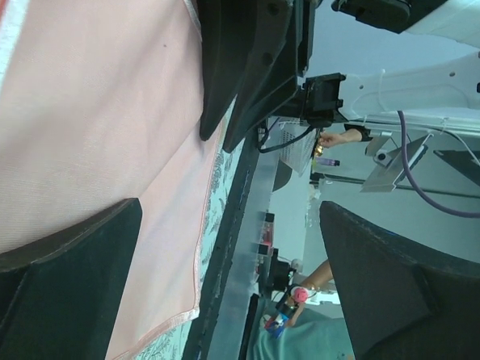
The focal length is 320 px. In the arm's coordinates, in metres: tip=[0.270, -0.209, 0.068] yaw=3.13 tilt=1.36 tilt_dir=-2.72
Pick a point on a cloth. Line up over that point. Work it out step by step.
Cloth: at (91, 55)
Where the gripper would land: (128, 193)
Error right in the picture ≈ -0.009 m
Error up in the picture ≈ 0.068 m
Picture right, in the arm's axes = (cos(yaw), sin(yaw)) = (cos(3.13), sin(3.13)) = (-1.000, 0.012)
Picture up, in the arm's axes = (-sin(yaw), cos(yaw)) = (-0.012, -1.000)
Move = error right × picture right + error up × picture up = -0.009 × (-1.000, 0.012) + 0.068 × (-0.012, -1.000) = (0.008, -0.068) m
New position = tip + move = (0.270, -0.209) + (0.008, -0.068) = (0.278, -0.277) m
Distance to move = √(0.008² + (-0.068)²) = 0.068 m
Lined up to begin with (within 0.02 m)? 0.068 ≥ 0.02, so no
